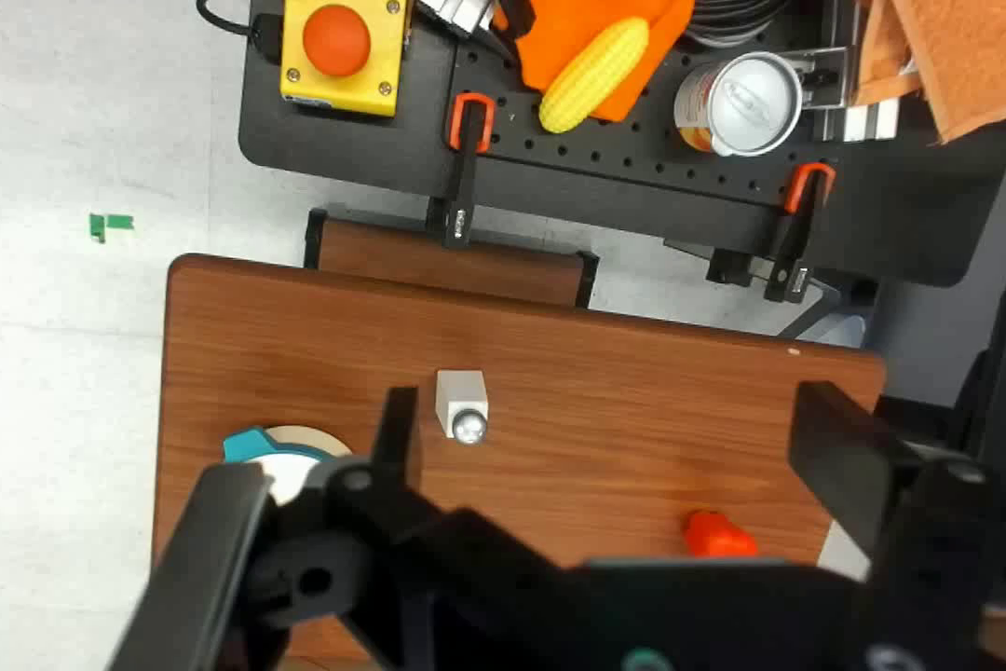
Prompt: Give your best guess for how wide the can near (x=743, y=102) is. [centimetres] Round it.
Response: 8 centimetres

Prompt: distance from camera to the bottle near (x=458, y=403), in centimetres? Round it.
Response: 50 centimetres

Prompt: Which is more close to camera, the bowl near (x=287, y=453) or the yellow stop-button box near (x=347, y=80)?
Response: the yellow stop-button box

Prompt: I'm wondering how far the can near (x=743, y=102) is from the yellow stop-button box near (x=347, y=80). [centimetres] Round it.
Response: 25 centimetres

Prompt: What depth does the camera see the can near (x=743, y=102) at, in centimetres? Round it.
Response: 44 centimetres

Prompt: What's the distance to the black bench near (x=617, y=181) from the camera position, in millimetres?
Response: 518 millimetres

